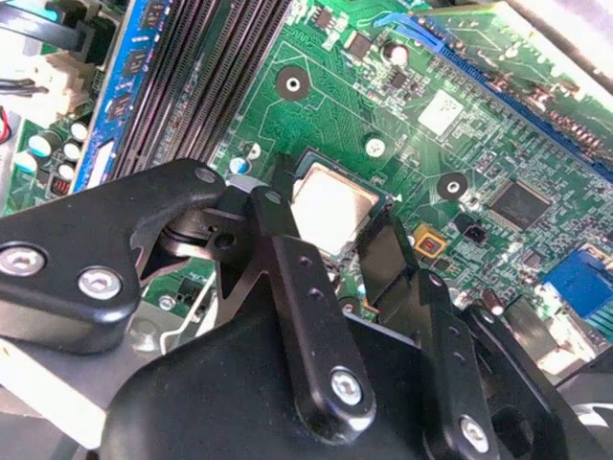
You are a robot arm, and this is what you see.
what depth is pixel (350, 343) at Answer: 74 millimetres
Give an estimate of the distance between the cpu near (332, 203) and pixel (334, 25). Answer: 63 millimetres
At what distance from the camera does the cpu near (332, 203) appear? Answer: 150 millimetres
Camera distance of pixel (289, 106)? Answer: 138 millimetres
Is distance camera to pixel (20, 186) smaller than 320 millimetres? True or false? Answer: true
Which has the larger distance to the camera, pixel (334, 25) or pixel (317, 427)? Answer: pixel (334, 25)
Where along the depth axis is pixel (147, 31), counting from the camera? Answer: 110 millimetres
